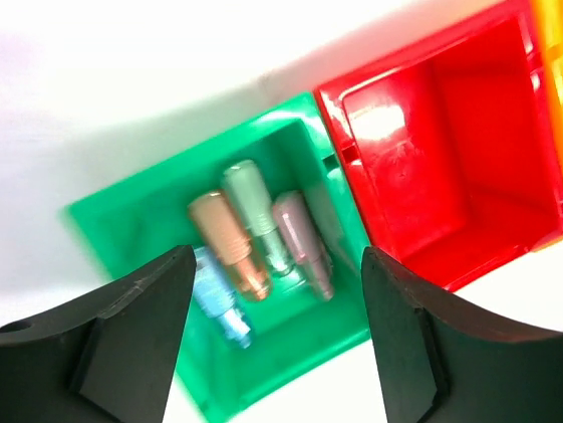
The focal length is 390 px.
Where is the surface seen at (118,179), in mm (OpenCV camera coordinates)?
(-98, -19, 238)

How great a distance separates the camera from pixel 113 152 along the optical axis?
0.234 m

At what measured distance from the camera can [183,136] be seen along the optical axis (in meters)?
0.240

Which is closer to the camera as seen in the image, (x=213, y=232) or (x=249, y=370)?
(x=213, y=232)

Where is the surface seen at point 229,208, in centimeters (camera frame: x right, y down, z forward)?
(-3.2, -0.2, 24.3)

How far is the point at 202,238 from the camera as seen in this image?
0.842ft

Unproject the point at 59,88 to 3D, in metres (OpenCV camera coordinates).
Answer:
(-0.124, -0.068, 0.220)

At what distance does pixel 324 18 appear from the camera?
0.239 meters

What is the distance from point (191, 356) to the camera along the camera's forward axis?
9.26 inches

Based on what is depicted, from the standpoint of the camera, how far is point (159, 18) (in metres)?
0.221

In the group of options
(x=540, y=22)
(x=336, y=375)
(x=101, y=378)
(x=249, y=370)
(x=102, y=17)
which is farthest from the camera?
(x=336, y=375)

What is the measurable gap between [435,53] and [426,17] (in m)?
0.087

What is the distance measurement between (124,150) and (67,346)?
18.4cm

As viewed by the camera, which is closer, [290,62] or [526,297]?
[290,62]

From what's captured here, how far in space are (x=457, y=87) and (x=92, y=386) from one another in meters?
0.254

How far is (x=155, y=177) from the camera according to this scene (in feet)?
0.553

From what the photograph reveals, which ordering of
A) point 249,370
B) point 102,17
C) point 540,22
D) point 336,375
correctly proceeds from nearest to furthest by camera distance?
point 540,22 < point 102,17 < point 249,370 < point 336,375

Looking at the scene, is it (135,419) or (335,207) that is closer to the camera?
(135,419)

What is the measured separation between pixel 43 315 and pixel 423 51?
0.182 metres

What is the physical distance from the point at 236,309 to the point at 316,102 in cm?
15.6

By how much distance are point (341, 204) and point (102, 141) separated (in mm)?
145

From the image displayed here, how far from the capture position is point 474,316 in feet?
0.254

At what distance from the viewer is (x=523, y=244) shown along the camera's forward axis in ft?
0.840
